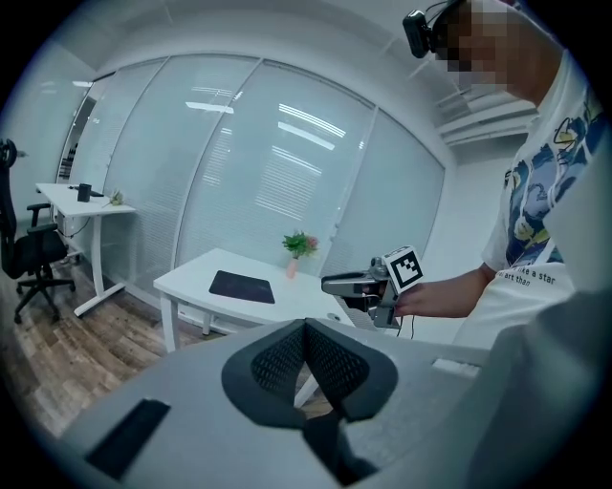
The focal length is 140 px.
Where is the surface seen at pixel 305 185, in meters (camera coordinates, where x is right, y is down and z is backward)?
(-0.008, -0.441, -1.035)

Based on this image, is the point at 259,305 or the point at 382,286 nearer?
the point at 382,286

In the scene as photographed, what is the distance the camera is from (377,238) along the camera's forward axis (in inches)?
48.76

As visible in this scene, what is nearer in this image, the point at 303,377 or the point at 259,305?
the point at 259,305

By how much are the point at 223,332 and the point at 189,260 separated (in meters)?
0.725

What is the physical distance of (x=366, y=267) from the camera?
1265 mm

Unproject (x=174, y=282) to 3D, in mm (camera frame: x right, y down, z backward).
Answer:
(-497, 142, -424)

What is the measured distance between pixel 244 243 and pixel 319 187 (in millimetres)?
704

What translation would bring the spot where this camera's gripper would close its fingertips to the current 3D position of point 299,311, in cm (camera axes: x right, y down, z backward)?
(-3.8, 24.1, -48.8)

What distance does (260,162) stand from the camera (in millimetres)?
937

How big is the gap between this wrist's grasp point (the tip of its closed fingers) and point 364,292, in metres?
0.180

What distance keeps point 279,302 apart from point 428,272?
1868 mm

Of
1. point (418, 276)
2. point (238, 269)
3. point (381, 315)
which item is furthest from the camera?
point (238, 269)

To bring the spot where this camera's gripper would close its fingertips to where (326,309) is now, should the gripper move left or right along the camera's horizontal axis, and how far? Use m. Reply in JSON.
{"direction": "right", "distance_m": 0.093}

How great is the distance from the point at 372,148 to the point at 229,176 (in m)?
1.208

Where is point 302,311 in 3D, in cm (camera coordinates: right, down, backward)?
(-1.8, 29.8, -60.6)

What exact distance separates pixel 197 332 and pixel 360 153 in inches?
83.11

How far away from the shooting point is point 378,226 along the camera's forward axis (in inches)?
48.10

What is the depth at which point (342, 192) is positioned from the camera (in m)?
1.102

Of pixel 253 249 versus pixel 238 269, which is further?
pixel 253 249

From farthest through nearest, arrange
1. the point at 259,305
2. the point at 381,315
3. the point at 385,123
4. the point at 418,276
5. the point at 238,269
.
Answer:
the point at 385,123 → the point at 238,269 → the point at 259,305 → the point at 381,315 → the point at 418,276

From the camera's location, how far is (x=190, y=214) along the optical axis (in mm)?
894

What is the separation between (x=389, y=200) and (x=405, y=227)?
0.351 m

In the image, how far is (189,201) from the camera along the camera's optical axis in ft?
2.868

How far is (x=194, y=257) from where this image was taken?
95.7cm

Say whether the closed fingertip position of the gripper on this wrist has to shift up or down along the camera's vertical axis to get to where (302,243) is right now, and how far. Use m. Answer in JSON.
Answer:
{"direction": "up", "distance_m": 0.063}

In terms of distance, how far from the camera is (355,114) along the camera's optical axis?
3.293ft
